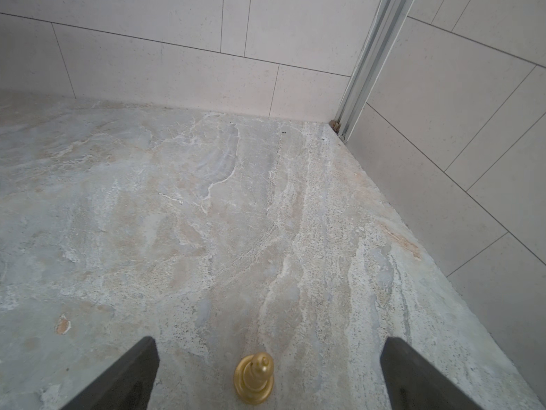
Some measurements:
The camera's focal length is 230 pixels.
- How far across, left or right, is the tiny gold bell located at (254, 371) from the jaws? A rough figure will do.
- 1 cm left
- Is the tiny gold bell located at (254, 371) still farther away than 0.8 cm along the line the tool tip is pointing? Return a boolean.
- True
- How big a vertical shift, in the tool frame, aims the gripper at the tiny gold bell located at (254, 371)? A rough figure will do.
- 5 cm down
